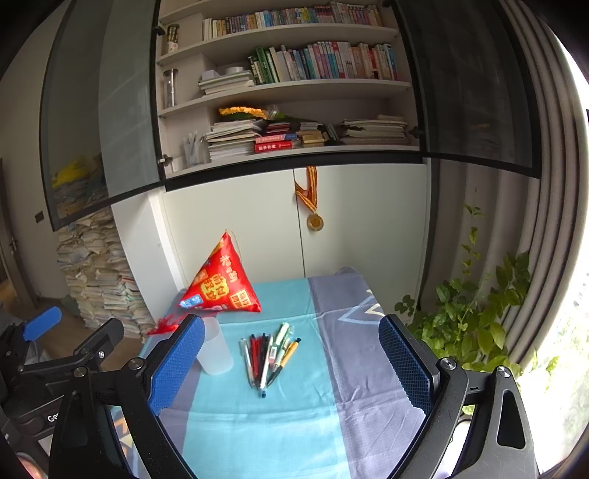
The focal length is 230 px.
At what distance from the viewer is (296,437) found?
0.829 ft

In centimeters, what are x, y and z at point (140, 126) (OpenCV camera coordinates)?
(-57.4, -47.4, 61.7)

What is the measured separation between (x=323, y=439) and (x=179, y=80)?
45.64 inches

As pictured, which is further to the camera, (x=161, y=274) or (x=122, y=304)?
(x=122, y=304)

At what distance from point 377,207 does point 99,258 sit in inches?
55.04

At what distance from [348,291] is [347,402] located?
1.061ft

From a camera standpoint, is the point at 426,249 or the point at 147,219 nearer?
the point at 147,219

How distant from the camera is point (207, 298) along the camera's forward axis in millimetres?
503

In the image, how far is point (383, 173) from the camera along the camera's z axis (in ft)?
2.408

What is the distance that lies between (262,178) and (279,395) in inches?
25.68

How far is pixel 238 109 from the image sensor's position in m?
0.719

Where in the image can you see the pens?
(268, 348)

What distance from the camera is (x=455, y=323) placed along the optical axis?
499mm

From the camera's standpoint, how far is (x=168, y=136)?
0.746 metres

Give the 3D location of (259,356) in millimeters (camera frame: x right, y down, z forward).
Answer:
(-64, 204, 405)

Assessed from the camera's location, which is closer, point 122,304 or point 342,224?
point 342,224

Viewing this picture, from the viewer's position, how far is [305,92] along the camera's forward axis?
2.435 ft

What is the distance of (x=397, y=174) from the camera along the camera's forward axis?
73.3 cm
